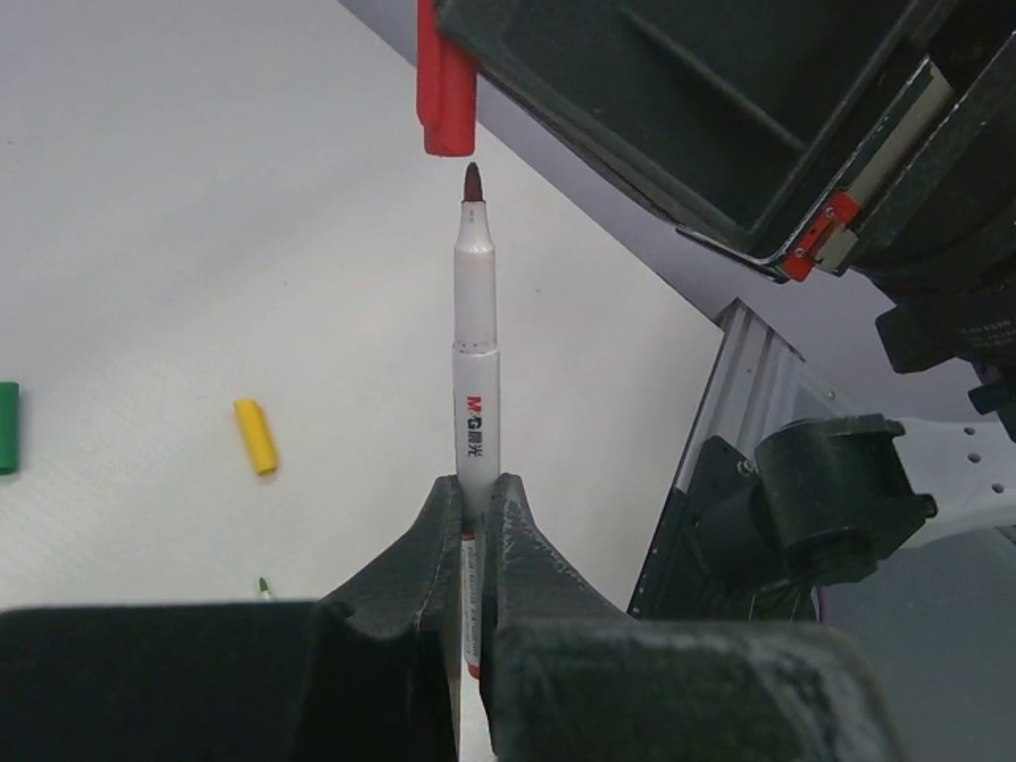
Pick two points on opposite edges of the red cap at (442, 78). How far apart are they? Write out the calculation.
True size ≈ 1.2 cm
Opposite edges: (418, 78), (475, 78)
Size in the image = 475 - 418 = 57 px
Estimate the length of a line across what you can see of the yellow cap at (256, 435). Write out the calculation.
True size ≈ 4.1 cm
Opposite edges: (245, 399), (269, 472)
Size in the image = √((269 - 245)² + (472 - 399)²) = 77 px
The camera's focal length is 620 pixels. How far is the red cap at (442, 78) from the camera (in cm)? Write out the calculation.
Distance from the camera = focal length · true size / size in the image = 620 · 1.2 / 57 = 13.1 cm
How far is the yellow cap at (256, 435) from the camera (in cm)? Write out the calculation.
Distance from the camera = focal length · true size / size in the image = 620 · 4.1 / 77 = 33.0 cm
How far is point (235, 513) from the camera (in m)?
0.30
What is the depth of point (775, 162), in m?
0.13
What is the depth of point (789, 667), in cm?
3.4
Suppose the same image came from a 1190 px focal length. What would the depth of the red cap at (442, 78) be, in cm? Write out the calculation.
Distance from the camera = focal length · true size / size in the image = 1190 · 1.2 / 57 = 25.1 cm
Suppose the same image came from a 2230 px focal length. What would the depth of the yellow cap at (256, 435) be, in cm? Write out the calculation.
Distance from the camera = focal length · true size / size in the image = 2230 · 4.1 / 77 = 118.7 cm
